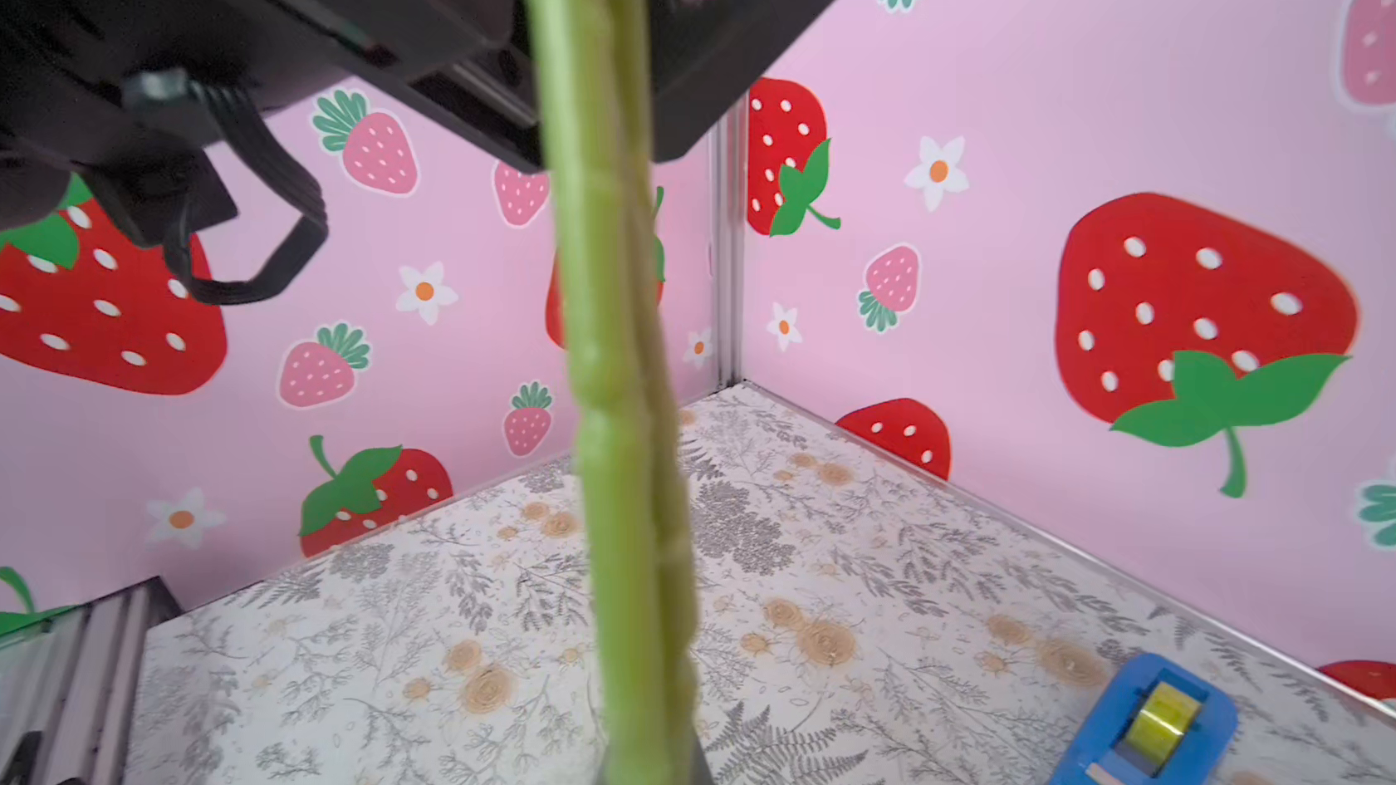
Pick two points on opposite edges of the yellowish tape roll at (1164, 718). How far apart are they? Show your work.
Physical size ~ 4.2 cm
Edges: (1140, 755), (1182, 692)
Size in the image = sqrt((1182 - 1140)**2 + (755 - 692)**2) = 76 px
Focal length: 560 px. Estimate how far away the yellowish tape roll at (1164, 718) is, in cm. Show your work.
Depth = focal length * physical size / size in the image = 560 * 4.2 / 76 = 30.9 cm
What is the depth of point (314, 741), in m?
0.404
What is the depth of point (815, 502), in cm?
58.9
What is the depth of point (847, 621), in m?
0.459
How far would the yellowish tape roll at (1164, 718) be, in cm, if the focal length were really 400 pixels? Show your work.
Depth = focal length * physical size / size in the image = 400 * 4.2 / 76 = 22.1 cm
